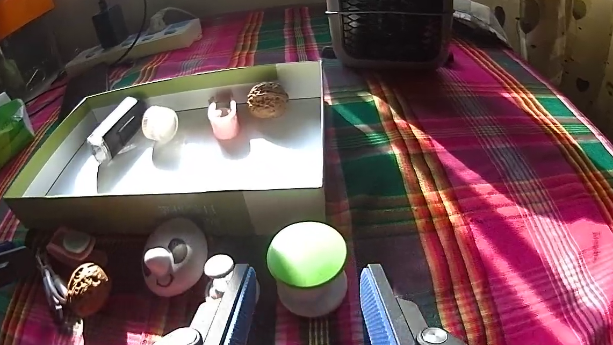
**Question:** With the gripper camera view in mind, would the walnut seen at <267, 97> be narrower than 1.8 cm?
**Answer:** Nope.

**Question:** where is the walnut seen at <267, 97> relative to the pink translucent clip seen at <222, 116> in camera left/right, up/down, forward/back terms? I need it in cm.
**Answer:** 3.5 to the right; 1.4 up; 0.2 back

